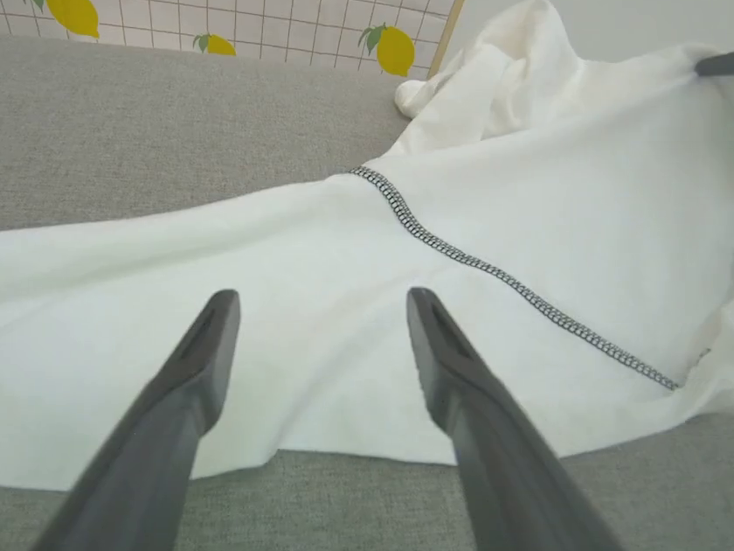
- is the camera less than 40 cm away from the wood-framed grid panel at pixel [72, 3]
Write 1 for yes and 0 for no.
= 0
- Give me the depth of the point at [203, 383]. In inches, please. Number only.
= 3.2
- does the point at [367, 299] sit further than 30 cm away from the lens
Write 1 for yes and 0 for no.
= 0
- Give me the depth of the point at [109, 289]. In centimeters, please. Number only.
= 16.4
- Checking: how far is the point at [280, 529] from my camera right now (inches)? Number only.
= 5.3
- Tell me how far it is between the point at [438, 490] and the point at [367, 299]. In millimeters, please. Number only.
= 81
